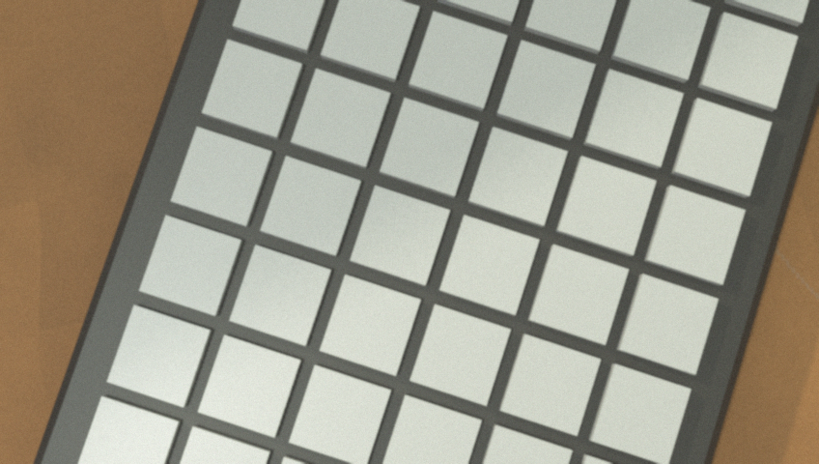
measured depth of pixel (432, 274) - 255 mm
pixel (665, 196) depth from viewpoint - 255 mm
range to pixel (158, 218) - 254 mm
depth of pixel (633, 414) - 250 mm
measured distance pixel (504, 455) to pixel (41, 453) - 93 mm
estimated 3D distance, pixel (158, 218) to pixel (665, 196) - 103 mm
